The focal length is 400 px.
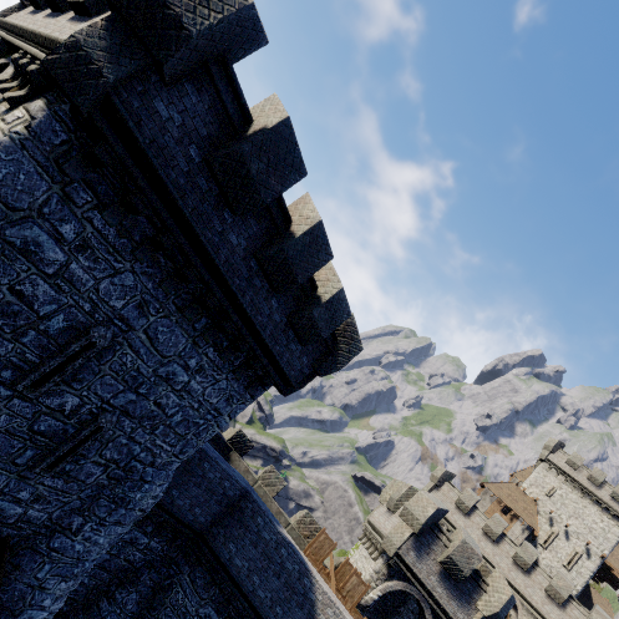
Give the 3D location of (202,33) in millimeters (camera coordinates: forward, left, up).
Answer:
(6059, 1642, 4222)

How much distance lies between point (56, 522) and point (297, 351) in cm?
798

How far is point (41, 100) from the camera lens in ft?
21.2

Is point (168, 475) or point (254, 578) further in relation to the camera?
point (254, 578)

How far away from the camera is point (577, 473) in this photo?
48143 mm

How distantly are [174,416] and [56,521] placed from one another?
3993mm

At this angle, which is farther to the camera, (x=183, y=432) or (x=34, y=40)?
(x=183, y=432)

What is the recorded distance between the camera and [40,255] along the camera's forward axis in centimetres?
717

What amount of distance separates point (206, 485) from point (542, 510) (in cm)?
4737

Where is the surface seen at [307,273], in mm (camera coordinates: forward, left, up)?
(10201, 77, 928)

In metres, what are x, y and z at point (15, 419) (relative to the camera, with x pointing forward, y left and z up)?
(8.46, 6.28, -2.34)

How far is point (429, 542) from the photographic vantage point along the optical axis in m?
21.2

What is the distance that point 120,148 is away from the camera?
6.71 metres

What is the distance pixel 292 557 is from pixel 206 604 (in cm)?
402

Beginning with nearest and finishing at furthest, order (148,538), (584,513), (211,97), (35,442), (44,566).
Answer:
(211,97)
(35,442)
(44,566)
(148,538)
(584,513)

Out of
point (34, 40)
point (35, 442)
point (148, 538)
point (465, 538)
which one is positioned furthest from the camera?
point (465, 538)

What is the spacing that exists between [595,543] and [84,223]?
58.0 m

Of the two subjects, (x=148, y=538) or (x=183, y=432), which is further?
(x=148, y=538)

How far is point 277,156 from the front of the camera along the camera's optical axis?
26.1 ft

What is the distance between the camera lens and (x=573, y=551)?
1739 inches

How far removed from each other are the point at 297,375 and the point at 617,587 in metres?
55.7

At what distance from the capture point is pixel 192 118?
7111 mm

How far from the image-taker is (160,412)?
1093cm
